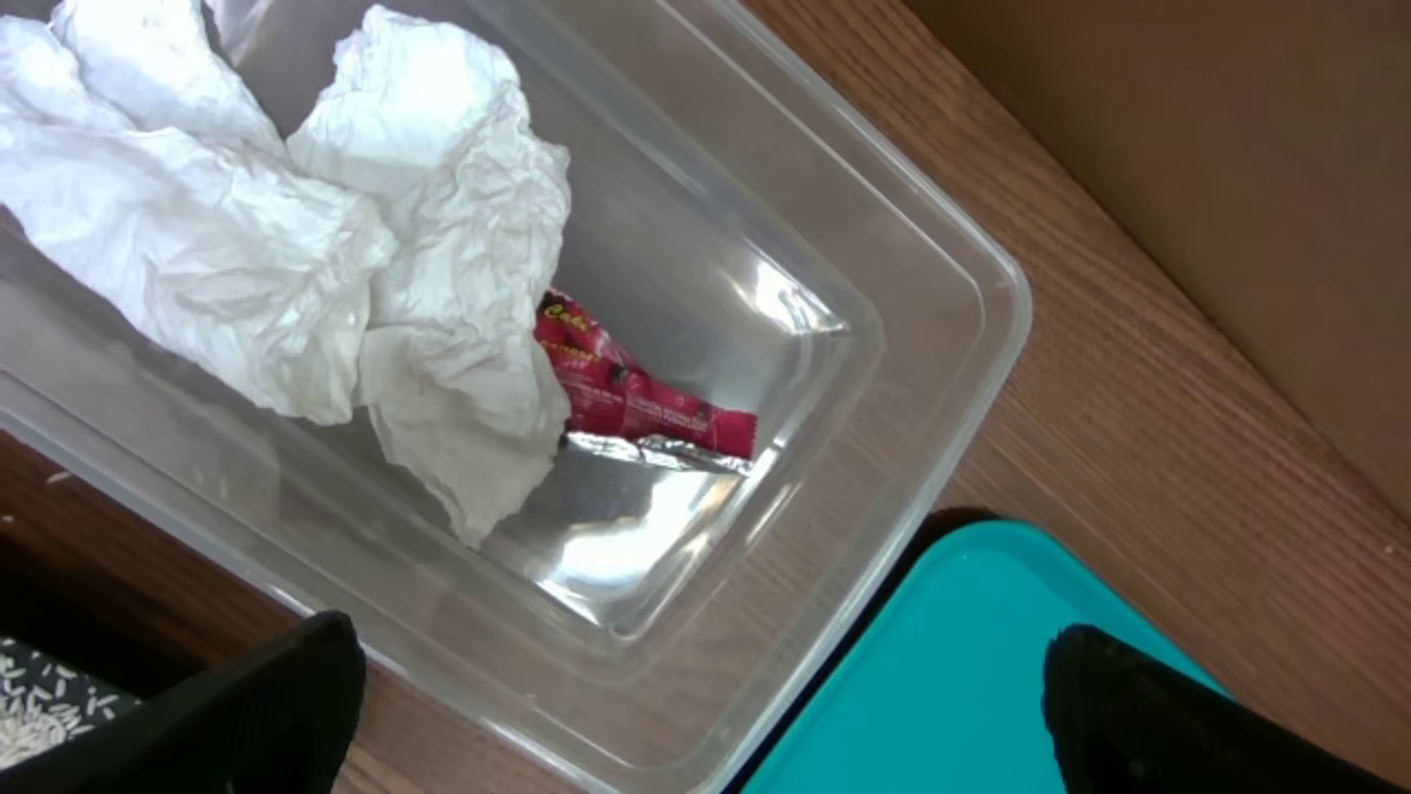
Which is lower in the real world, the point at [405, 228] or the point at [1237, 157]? the point at [405, 228]
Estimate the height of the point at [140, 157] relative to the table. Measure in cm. about 3.5 centimetres
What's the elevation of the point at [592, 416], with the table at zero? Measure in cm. about 3.1 centimetres
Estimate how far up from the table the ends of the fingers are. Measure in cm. about 19.7 centimetres
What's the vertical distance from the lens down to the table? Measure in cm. about 29.0 centimetres
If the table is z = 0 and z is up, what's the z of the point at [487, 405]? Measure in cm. about 4.3 centimetres
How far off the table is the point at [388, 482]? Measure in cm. about 0.0 centimetres
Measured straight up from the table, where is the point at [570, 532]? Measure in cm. about 0.0 centimetres
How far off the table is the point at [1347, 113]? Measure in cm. about 11.3 centimetres
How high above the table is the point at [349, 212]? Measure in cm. about 4.0 centimetres
